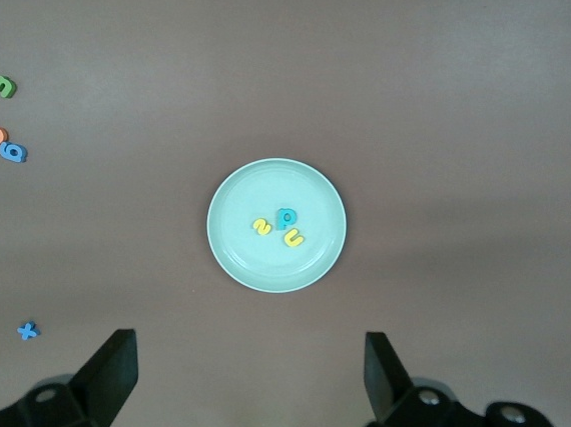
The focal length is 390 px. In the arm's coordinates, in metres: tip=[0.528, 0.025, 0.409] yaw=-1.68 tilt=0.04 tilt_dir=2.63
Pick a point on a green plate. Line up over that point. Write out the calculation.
Green plate: pixel (248, 259)
Going straight down, the gripper lands at: (274, 198)
Error right in the image ≈ -0.039 m
Error up in the image ≈ -0.093 m
Image right, in the arm's axes = (cos(yaw), sin(yaw)) = (cos(-1.68), sin(-1.68)) = (-0.109, -0.994)
Image up, in the arm's axes = (-sin(yaw), cos(yaw)) = (0.994, -0.109)
Move = error right * image right + error up * image up = -0.039 * (-0.109, -0.994) + (-0.093) * (0.994, -0.109) = (-0.088, 0.049) m
Target = tip + move = (0.528, 0.025) + (-0.088, 0.049) = (0.440, 0.074) m
Distance to move = sqrt((-0.088)^2 + 0.049^2) = 0.101 m
Lined up before the move (within 0.02 m)? 0.101 >= 0.02, so no
